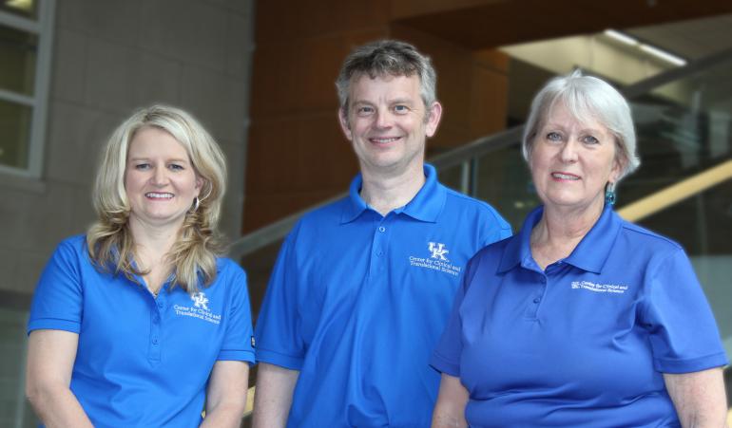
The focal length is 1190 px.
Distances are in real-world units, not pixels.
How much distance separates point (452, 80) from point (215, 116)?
2241 millimetres

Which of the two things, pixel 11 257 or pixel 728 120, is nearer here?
pixel 728 120

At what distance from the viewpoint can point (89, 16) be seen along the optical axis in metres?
10.1

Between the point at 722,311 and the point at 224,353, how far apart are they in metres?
2.70

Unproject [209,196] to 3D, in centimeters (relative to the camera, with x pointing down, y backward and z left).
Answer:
(-4, -305, 40)

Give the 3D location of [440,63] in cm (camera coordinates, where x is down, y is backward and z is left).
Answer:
(-133, -1048, -66)

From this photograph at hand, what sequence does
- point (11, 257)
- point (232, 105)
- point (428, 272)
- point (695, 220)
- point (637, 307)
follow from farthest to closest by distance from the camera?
point (232, 105) > point (11, 257) > point (695, 220) > point (428, 272) > point (637, 307)

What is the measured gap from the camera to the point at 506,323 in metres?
2.54

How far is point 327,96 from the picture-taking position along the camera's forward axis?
10.6 m

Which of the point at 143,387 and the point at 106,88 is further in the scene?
the point at 106,88

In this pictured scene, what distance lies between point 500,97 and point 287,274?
8.20m

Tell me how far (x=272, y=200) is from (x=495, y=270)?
845 cm

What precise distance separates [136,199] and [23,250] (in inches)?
276

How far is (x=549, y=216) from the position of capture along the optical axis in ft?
8.69

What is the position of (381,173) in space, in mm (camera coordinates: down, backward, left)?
(-105, -3057, -40)

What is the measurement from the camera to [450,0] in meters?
9.82

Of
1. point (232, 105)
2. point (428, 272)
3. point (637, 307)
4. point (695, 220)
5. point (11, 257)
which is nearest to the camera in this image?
point (637, 307)

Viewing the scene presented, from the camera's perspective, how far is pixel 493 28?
1029 cm

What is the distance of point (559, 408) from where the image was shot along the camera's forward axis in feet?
7.98

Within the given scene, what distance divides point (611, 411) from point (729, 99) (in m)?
5.44

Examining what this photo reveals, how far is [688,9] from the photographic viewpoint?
9594 mm

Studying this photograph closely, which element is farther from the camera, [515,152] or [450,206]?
[515,152]

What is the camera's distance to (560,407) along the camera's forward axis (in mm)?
2434
